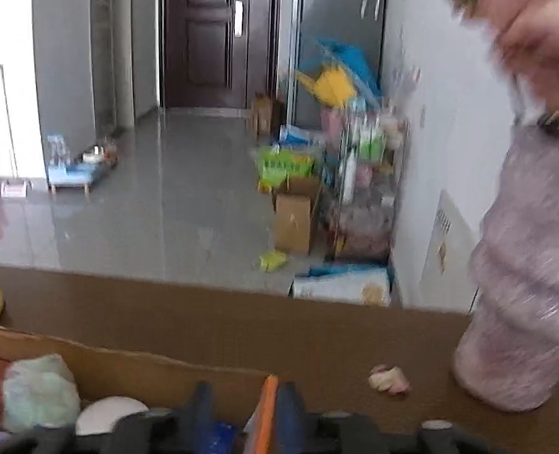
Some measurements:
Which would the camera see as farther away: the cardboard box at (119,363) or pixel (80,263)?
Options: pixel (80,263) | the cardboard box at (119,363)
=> pixel (80,263)
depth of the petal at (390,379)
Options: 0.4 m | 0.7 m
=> 0.4 m
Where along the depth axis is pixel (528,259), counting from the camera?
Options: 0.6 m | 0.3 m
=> 0.3 m
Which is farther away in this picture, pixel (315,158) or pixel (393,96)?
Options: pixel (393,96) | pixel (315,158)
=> pixel (315,158)
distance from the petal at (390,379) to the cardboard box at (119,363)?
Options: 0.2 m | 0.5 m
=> 0.2 m
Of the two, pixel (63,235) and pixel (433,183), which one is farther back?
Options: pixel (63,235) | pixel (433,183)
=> pixel (63,235)
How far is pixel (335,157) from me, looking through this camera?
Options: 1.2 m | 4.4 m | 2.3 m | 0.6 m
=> 2.3 m
